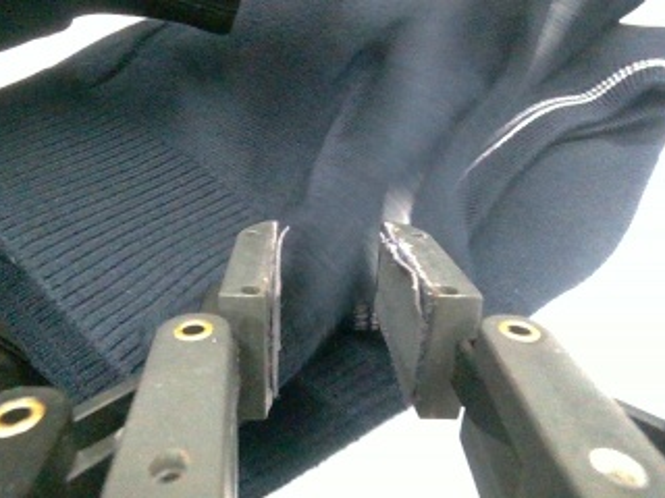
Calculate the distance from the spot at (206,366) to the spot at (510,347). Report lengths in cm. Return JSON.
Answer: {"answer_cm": 4.6}
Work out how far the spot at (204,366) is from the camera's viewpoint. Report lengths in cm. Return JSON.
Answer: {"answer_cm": 6.4}
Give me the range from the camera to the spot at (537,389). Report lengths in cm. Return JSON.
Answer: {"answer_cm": 6.4}
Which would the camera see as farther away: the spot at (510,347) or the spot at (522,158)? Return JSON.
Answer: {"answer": "spot at (522,158)"}
